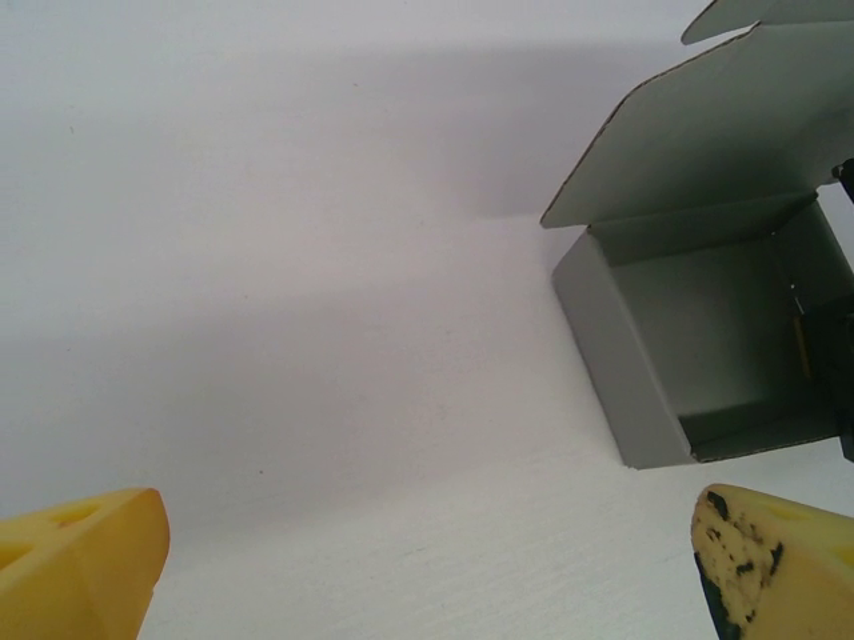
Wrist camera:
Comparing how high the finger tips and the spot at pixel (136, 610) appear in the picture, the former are higher.
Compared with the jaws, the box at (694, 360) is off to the right.
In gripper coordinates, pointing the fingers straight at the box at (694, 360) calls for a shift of 13.5 centimetres to the right and 6.5 centimetres down.
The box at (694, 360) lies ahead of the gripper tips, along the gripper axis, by 16.5 centimetres.
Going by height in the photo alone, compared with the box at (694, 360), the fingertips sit lower.
